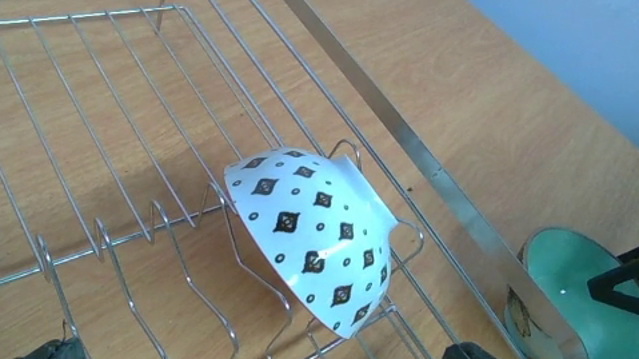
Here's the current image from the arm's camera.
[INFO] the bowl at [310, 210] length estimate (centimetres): 9.8
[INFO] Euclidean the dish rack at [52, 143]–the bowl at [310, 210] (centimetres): 19.6
